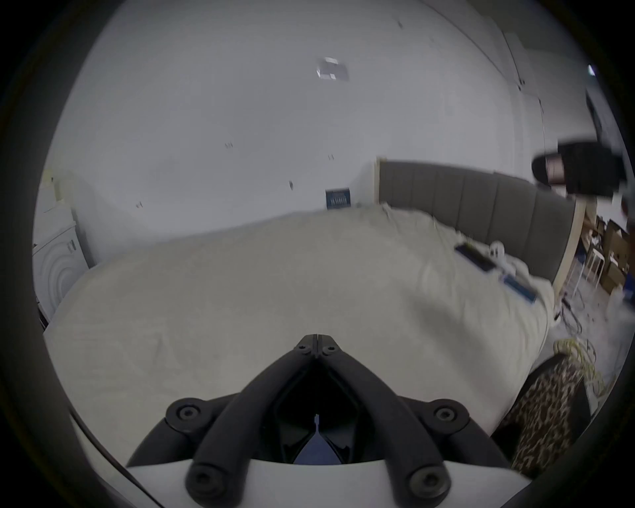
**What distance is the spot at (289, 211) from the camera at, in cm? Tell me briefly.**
Looks like 113.9 cm.

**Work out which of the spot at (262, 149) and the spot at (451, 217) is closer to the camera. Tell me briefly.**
Closer: the spot at (451, 217)

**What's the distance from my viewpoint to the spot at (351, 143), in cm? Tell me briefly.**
About 108.2 cm from the camera.

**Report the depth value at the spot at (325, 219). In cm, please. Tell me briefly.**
About 94.4 cm from the camera.

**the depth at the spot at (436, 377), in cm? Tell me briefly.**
Close to 22.5 cm.

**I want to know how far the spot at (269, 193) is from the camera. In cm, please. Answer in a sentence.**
The camera is 105.2 cm from the spot at (269, 193).

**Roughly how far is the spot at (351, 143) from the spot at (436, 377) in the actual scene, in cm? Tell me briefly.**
Approximately 127.1 cm.

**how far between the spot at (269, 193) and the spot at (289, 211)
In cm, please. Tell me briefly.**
approx 17.1 cm

